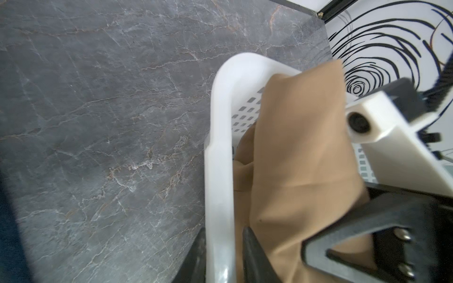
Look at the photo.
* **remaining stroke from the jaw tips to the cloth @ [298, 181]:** 0.7 cm
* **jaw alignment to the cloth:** 4.0 cm right, 3.0 cm up
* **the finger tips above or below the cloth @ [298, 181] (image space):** below
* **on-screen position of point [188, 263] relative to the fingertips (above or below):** below
